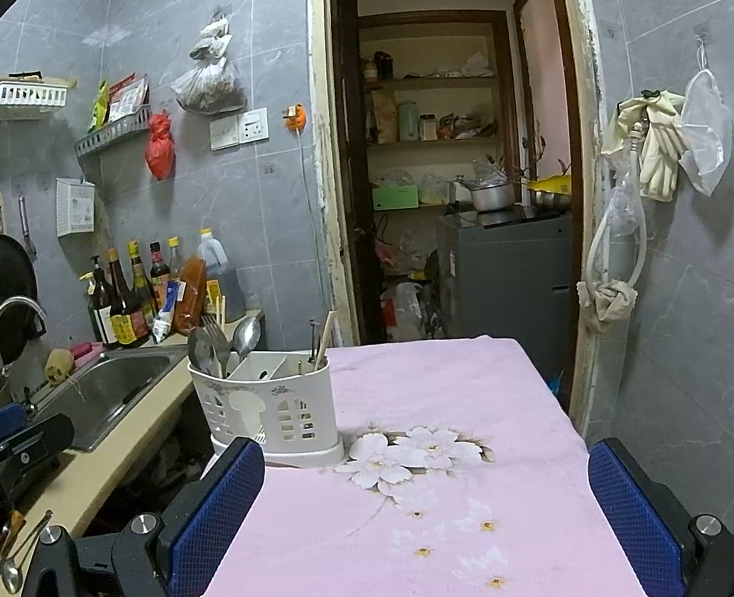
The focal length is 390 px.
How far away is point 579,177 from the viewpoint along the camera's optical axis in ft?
3.058

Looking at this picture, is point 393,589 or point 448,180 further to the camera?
point 448,180

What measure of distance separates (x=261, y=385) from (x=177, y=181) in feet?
2.793

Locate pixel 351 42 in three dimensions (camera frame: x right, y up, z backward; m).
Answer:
(-0.115, 1.205, -1.533)

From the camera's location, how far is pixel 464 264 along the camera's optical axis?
1.328 meters

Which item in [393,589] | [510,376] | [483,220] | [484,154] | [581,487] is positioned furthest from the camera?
[484,154]

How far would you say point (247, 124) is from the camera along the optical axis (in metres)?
0.920

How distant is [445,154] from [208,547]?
2.328 metres

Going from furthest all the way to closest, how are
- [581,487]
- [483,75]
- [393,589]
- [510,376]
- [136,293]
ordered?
1. [483,75]
2. [136,293]
3. [510,376]
4. [581,487]
5. [393,589]

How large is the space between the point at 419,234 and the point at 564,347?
1.117 metres

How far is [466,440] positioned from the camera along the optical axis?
44.8cm

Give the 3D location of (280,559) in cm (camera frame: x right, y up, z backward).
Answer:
(-9.2, -24.3, -30.1)

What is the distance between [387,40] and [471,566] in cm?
248.0

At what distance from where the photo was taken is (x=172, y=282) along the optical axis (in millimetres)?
994

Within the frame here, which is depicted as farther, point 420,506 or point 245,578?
point 420,506

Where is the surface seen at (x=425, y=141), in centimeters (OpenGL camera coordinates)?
(31.1, 91.1, -208.3)

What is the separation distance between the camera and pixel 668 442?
70.3 centimetres

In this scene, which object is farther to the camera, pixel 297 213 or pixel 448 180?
pixel 448 180

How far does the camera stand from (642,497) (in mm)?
64

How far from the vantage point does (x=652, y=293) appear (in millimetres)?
805

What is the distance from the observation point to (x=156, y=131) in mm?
896

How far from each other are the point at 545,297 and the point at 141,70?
1.625 metres

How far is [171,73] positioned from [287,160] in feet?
1.638
